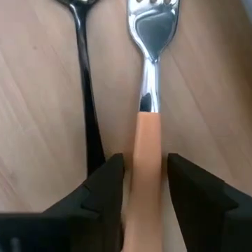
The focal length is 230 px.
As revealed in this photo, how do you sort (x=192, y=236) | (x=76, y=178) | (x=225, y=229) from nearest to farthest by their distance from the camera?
(x=225, y=229) → (x=192, y=236) → (x=76, y=178)

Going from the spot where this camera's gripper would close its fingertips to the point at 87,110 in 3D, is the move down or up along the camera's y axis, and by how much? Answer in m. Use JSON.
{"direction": "up", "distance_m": 0.024}

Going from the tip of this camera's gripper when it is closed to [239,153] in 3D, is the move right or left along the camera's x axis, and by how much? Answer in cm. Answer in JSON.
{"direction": "right", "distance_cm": 4.0}

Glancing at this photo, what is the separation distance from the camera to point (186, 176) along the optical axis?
84 mm

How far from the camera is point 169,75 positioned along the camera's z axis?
0.323 ft

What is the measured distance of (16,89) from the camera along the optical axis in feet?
0.31

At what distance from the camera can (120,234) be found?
0.331 ft

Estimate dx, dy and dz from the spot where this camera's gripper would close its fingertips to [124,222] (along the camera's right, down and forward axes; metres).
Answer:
(-0.011, 0.025, -0.008)

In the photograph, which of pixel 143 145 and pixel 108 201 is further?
pixel 143 145

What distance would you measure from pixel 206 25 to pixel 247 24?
0.02m

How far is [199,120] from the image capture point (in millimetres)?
100

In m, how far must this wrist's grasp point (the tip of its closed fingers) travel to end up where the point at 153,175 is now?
0.01

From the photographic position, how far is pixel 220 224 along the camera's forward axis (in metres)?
0.06

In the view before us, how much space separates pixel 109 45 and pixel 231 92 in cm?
5.7

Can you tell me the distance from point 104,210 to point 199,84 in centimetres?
6.8

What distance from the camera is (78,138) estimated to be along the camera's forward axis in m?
0.10

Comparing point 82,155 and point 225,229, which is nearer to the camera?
point 225,229

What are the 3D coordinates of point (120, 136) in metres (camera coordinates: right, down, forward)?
(-0.002, 0.005, 0.099)

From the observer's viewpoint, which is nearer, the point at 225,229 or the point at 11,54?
the point at 225,229

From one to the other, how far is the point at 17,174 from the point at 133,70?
0.07 metres

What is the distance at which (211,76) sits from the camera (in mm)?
99

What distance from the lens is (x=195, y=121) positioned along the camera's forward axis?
0.10 m

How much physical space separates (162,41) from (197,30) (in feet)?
0.05

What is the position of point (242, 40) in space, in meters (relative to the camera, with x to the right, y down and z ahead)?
(0.051, -0.037, 0.098)

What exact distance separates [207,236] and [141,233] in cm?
3.6

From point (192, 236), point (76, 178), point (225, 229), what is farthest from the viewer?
point (76, 178)

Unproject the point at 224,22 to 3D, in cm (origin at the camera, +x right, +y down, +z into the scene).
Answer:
(4.3, -4.5, 9.8)
